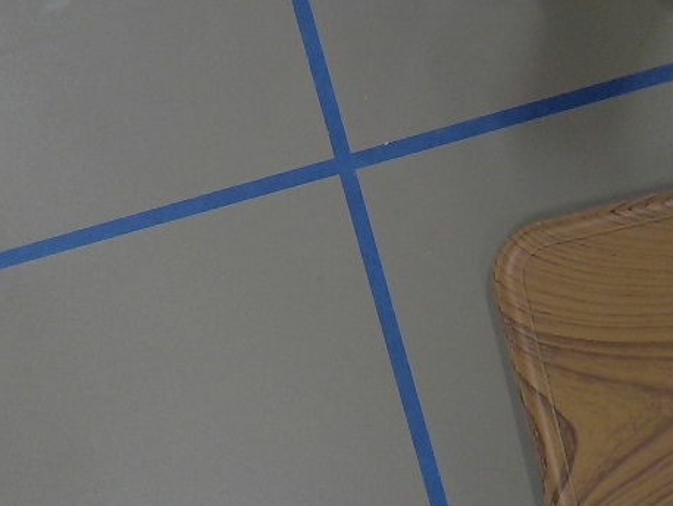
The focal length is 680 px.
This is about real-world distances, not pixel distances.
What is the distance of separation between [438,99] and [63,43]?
231mm

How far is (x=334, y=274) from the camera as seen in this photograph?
406 millimetres

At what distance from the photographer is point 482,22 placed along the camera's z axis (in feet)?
1.314

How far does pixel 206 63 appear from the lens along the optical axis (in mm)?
411

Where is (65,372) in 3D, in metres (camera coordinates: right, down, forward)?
(-0.165, 0.073, 0.417)

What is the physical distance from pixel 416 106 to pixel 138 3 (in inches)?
7.10

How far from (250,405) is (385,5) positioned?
25.2 cm

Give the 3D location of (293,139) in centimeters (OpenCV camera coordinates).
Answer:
(-2.6, -6.8, 40.8)

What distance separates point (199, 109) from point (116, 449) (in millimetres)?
212

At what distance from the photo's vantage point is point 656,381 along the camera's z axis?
0.379 meters

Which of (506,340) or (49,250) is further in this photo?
(49,250)

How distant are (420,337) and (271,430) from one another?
0.105 metres

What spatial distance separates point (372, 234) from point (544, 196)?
103 millimetres

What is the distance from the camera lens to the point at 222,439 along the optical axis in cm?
41.1

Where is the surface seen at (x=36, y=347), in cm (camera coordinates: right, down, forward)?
(-18.4, 5.8, 41.8)

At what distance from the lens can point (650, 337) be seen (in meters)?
0.379

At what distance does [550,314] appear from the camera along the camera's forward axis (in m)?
0.383

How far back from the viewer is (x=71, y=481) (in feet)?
1.368

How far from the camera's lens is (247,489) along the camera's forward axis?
41.0 cm
